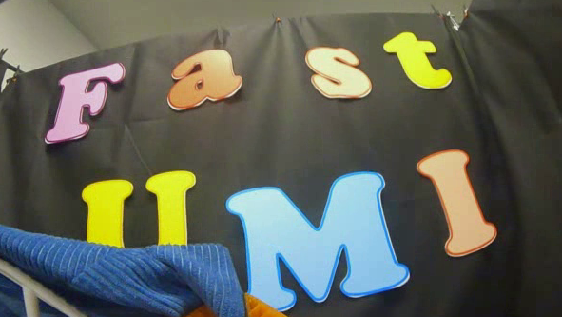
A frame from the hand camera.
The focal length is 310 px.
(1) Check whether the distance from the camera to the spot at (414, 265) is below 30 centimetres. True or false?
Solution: False.
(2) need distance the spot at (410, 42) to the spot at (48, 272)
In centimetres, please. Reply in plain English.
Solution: Around 109.6 centimetres, point to point.
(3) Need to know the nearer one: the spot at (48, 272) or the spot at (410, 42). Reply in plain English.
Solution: the spot at (48, 272)
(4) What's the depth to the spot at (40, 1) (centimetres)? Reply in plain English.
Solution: 153.1 centimetres.
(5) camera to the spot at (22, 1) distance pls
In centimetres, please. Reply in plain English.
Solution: Around 134.3 centimetres.
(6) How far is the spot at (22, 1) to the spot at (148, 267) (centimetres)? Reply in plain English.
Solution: Approximately 258.0 centimetres.
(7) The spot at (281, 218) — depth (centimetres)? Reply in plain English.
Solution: Its depth is about 60.0 centimetres.
